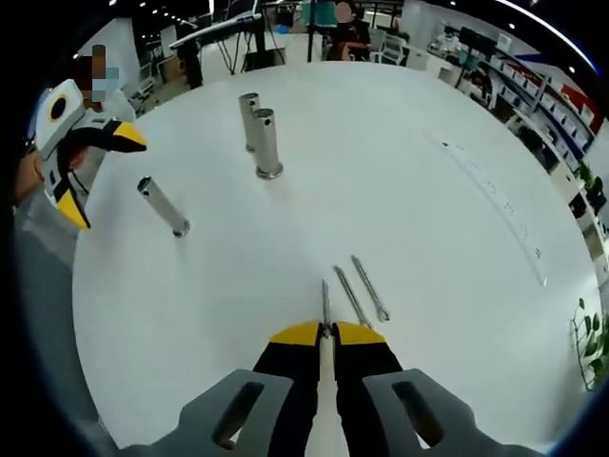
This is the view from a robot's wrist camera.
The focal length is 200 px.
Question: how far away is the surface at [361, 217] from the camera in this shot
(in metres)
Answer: 0.165 metres.

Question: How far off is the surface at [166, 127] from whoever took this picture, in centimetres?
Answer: 24.9 centimetres.

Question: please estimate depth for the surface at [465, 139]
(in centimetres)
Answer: 26.8 centimetres.

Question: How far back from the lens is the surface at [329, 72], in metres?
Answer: 0.379 metres.

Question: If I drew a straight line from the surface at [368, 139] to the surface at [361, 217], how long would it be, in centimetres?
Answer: 12.1 centimetres.

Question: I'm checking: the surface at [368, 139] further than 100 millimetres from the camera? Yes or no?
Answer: Yes.

